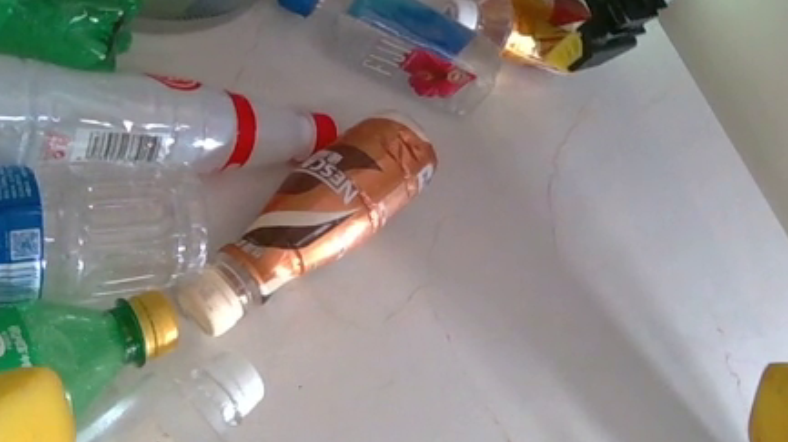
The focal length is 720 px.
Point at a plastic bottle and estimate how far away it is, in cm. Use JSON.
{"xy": [26, 111], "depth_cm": 31.9}
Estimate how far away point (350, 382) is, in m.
0.40
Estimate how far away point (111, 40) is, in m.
0.37
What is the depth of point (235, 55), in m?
0.47
